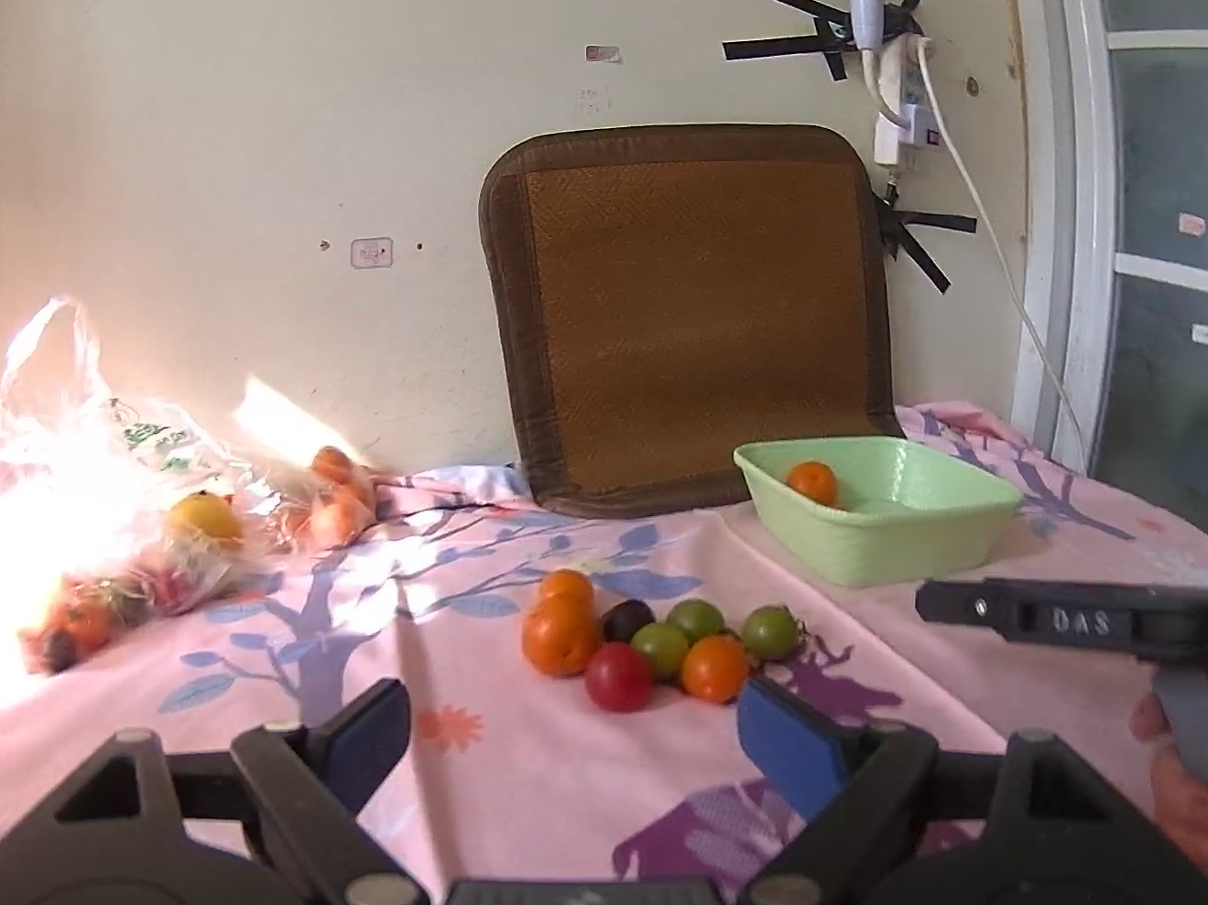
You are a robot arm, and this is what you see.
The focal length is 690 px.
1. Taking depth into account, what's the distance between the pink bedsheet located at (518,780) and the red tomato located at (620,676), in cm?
Just about 6.5 centimetres.
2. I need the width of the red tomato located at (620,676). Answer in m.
About 0.030 metres across.
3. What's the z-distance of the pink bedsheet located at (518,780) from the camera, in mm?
Approximately 262 millimetres.
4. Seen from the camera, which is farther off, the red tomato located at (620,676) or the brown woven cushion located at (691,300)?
The brown woven cushion sits farther back.
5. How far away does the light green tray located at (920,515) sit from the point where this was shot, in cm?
It's about 36.6 centimetres away.
